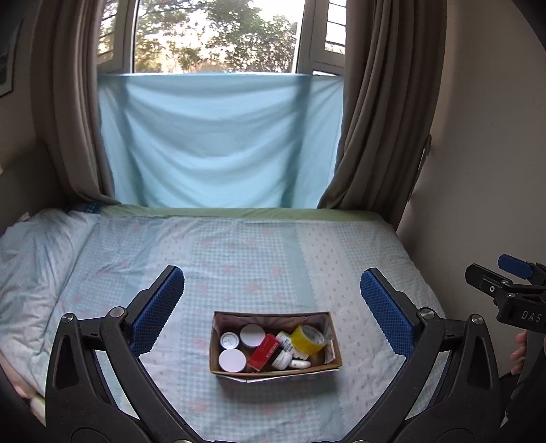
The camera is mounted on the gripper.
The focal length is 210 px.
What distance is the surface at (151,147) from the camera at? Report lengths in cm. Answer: Looks like 92.7 centimetres.
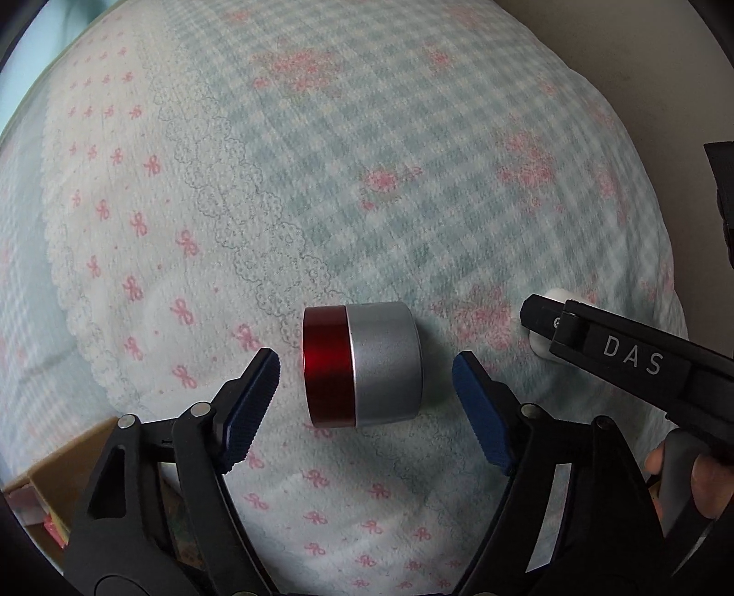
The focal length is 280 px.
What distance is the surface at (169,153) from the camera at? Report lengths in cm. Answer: Looks like 12.5 centimetres.
